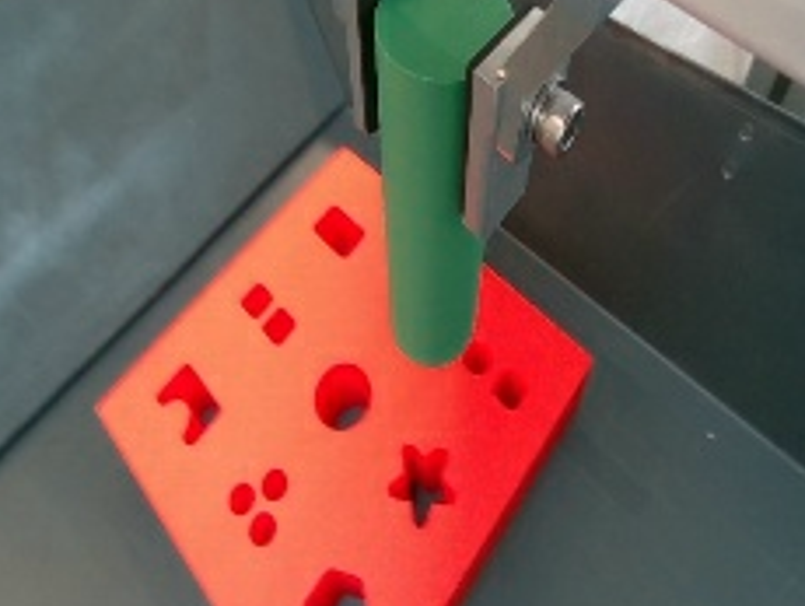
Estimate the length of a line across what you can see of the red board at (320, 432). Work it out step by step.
Physical size ≈ 23.2 cm
Edge pixels: (186, 312), (476, 570)
Apparent size = √((476 - 186)² + (570 - 312)²) = 388 px
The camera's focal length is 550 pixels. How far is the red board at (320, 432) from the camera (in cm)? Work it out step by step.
Distance from the camera = focal length × physical size / apparent size = 550 × 23.2 / 388 = 32.9 cm
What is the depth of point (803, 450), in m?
0.346
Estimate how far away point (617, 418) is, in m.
0.374
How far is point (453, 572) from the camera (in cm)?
29.3
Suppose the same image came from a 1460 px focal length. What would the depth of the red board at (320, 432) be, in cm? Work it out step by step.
Distance from the camera = focal length × physical size / apparent size = 1460 × 23.2 / 388 = 87.3 cm
